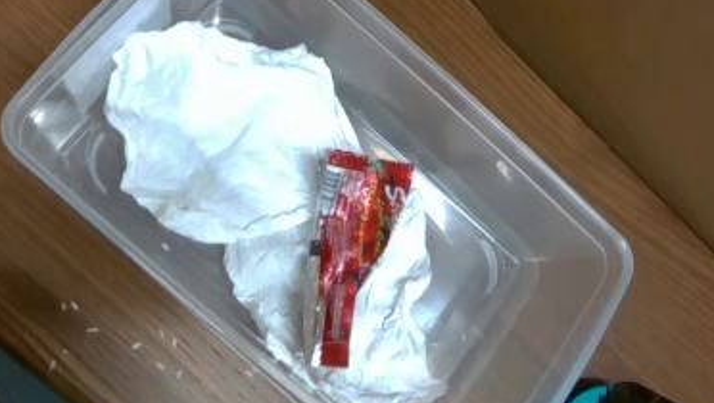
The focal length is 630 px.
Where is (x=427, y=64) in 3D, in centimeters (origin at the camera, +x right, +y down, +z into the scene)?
(3.9, -7.8, 35.6)

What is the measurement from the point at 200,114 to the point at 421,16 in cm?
19.1

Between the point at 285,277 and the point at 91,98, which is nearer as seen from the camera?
the point at 91,98

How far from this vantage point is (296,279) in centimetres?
39.2

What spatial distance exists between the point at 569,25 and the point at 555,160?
10.2 centimetres

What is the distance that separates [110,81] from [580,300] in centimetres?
30.9

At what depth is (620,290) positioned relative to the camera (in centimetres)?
36.7

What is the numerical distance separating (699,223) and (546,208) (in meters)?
0.197

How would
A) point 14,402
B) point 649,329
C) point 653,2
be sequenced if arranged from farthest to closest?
point 649,329, point 653,2, point 14,402

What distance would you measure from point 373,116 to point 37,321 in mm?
255

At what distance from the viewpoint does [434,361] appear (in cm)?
43.3

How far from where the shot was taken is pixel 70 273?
37.4 centimetres

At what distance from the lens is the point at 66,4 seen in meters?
0.394

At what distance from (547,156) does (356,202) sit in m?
0.178

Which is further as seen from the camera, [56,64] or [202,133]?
[202,133]

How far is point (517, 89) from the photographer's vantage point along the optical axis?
1.615 feet

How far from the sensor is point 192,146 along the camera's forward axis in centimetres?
38.9

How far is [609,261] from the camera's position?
1.227ft

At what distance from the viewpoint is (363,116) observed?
438 mm

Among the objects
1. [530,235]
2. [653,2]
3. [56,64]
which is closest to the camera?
[56,64]

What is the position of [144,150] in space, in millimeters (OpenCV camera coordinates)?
(-132, -32, 379)

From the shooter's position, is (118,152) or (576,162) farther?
(576,162)

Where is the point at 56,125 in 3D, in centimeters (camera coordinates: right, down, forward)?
(-17.6, -4.4, 35.0)
